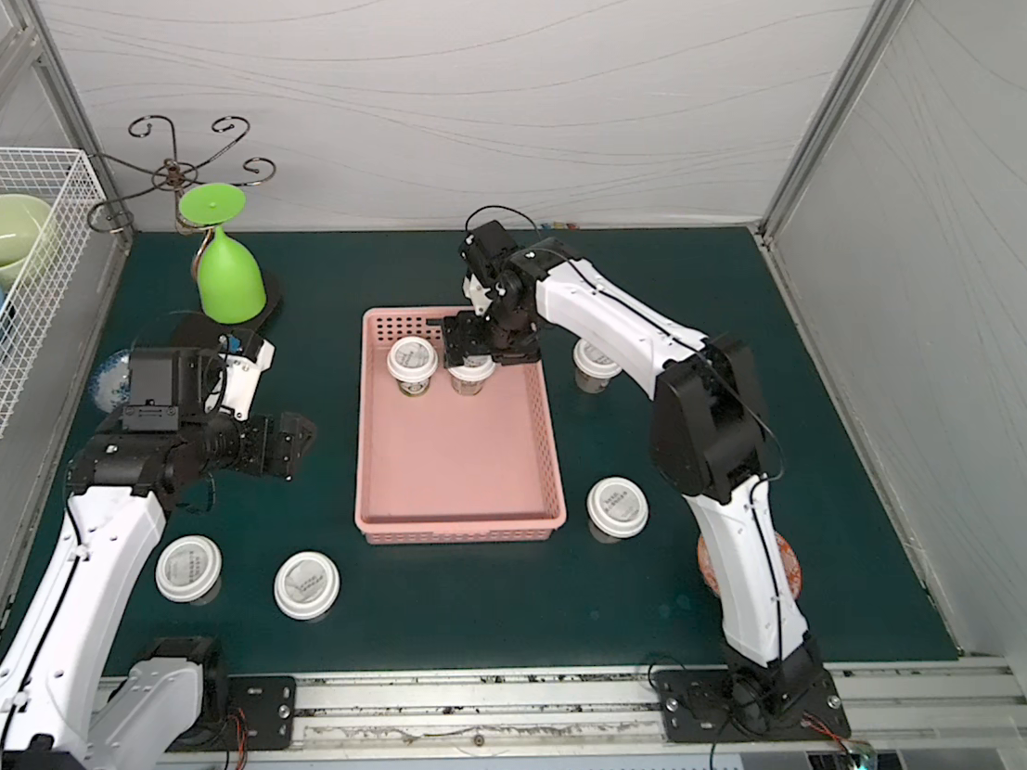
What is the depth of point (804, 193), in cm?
119.5
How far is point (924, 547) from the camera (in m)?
0.921
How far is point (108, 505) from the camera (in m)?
0.513
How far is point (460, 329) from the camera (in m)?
0.886
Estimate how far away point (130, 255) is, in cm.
121.4
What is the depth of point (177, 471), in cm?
56.8
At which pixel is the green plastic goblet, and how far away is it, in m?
(230, 285), 0.854 m
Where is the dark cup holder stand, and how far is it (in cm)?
(173, 174), 85.1 cm
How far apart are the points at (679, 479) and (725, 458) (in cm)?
4.3
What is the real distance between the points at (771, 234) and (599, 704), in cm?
88.3
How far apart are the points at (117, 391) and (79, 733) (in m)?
0.640
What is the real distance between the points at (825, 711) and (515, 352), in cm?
52.1
